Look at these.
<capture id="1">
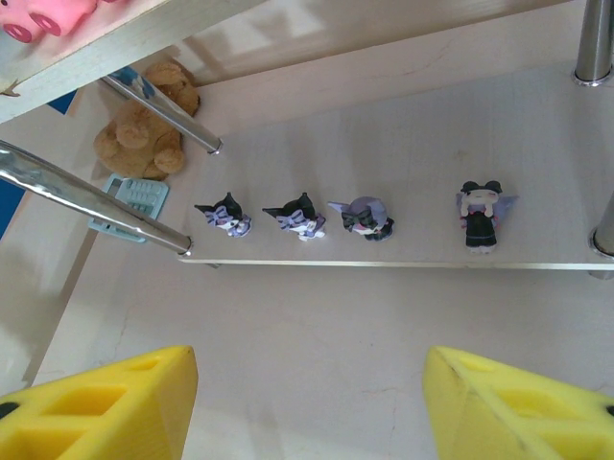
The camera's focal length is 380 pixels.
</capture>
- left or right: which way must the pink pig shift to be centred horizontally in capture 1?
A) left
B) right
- B) right
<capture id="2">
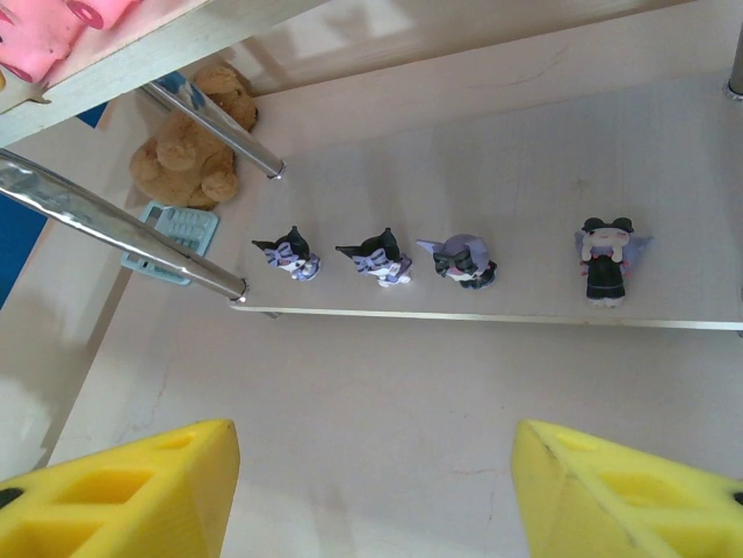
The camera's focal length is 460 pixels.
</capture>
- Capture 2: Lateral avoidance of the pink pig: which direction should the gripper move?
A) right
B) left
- A) right
